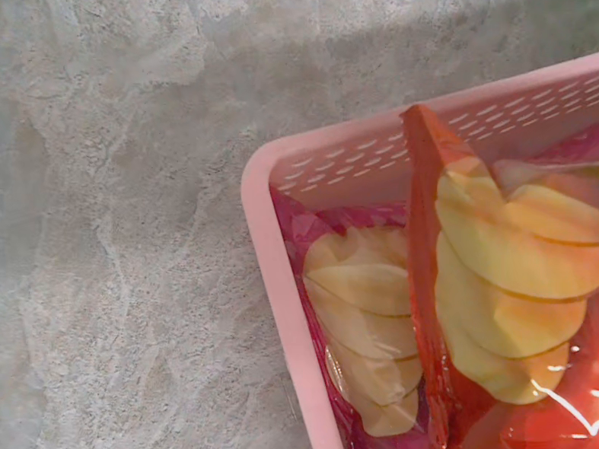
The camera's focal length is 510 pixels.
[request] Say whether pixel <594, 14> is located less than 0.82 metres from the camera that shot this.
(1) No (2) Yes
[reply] (2)
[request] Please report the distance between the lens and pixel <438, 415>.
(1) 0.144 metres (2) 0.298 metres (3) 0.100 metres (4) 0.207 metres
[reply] (1)
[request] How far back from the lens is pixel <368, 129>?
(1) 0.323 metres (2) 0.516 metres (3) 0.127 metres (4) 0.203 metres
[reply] (4)
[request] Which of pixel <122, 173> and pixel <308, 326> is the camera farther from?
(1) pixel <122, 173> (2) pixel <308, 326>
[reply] (1)
